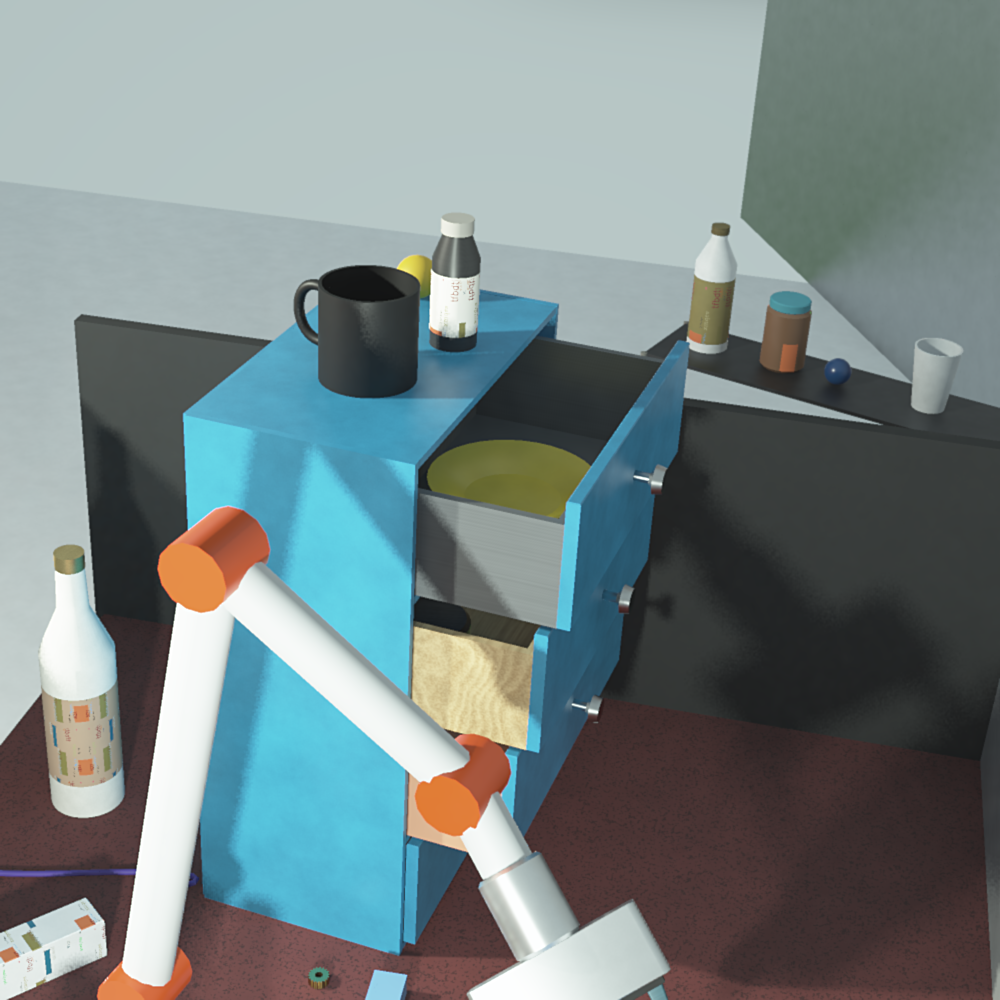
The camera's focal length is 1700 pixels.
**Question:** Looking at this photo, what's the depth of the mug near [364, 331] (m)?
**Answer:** 1.45 meters.

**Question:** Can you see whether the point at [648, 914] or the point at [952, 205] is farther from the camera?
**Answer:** The point at [952, 205].

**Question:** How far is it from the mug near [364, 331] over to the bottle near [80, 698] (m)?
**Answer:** 0.53 meters.

